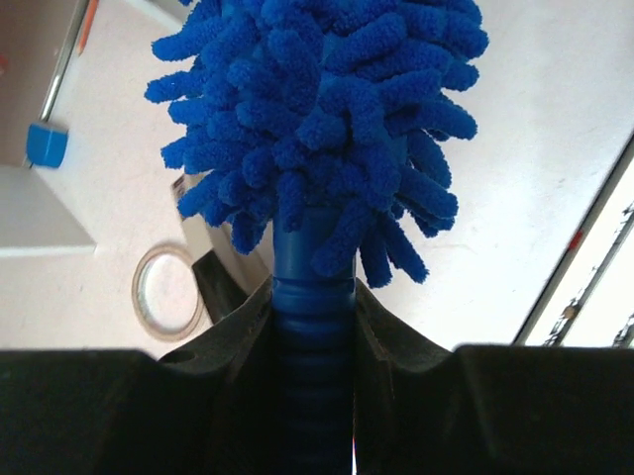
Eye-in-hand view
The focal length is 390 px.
What's the depth of point 442,134 in this frame? Use cm. Answer: 11.2 cm.
how much further back is point 201,276 compared to the fluffy duster at 327,109
Use cm. Answer: 19.7 cm.
Please report the distance between the lens and point 279,224. Use cm. Answer: 10.9 cm.
Which is the more distant of point 110,231 and point 396,53? Answer: Point 110,231.
Quick check: how far is the fluffy duster at 327,109 from point 218,137? Use cm. Answer: 2.8 cm.
Quick check: how far is point 205,201 from point 201,276? Use cm. Answer: 19.5 cm.
Give the 3D distance separating point 396,53 and point 442,134. Use cm. Answer: 2.8 cm.
